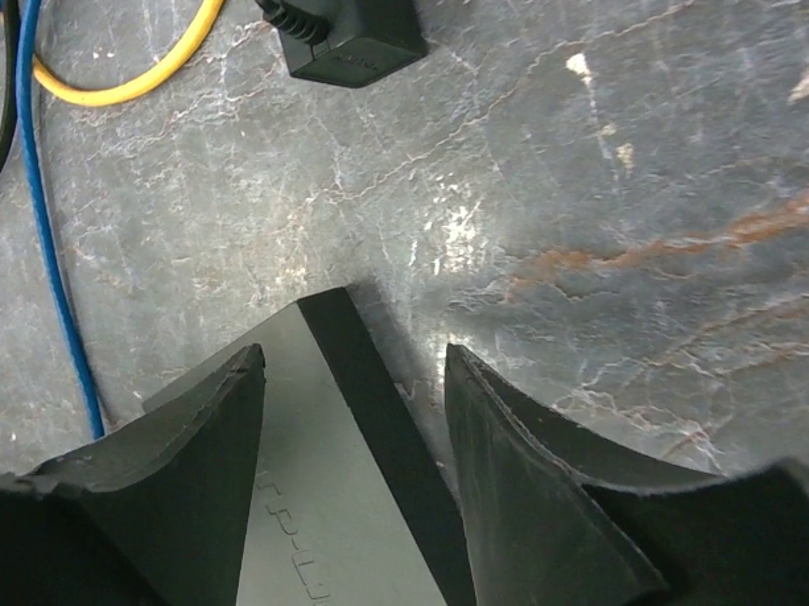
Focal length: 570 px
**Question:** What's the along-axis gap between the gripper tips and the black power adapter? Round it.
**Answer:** 5 cm

